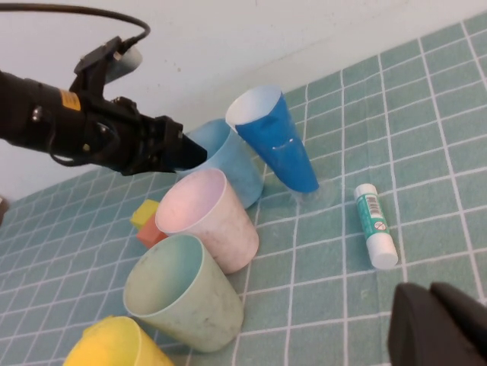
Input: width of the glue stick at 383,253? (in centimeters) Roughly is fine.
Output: Around 2 cm.
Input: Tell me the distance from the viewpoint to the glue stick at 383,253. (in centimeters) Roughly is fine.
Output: Around 36 cm.
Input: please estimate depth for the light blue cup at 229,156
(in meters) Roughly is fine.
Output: Around 0.46 m.
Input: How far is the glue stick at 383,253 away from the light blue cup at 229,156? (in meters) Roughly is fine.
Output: Around 0.18 m.
